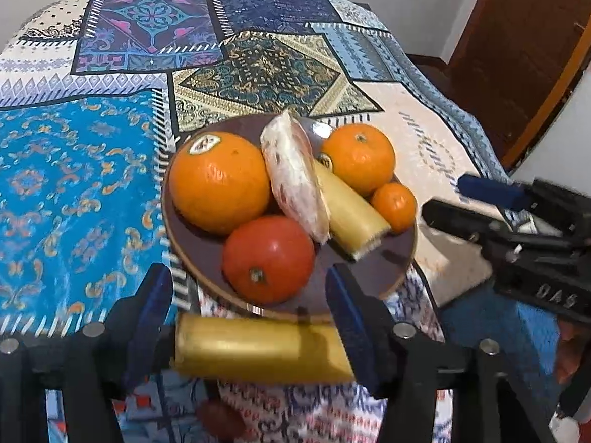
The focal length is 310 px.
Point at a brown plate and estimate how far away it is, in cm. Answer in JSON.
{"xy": [379, 273], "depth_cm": 19.4}
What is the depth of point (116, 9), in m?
0.381
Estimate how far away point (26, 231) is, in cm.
18.4
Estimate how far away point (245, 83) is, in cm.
33.3
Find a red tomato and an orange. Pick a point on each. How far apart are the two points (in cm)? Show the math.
Red tomato: at (268, 257), depth ~ 15.2 cm
Orange: at (217, 175), depth ~ 17.4 cm
Difference in the image plane ~ 5.0 cm
Depth difference = 17.4 - 15.2 = 2.2 cm
Straight-line distance = sqrt(difference in the image plane**2 + depth difference**2) = sqrt(5.0**2 + 2.2**2) = 5.5 cm
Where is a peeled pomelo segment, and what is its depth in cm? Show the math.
Position in the image: (284, 141)
Edges: (271, 186), (316, 174)
Size in pixels = sqrt((316 - 271)**2 + (186 - 174)**2) = 47 px
Physical size ~ 2.7 cm
Depth = focal length * physical size / size in pixels = 310 * 2.7 / 47 = 17.8 cm
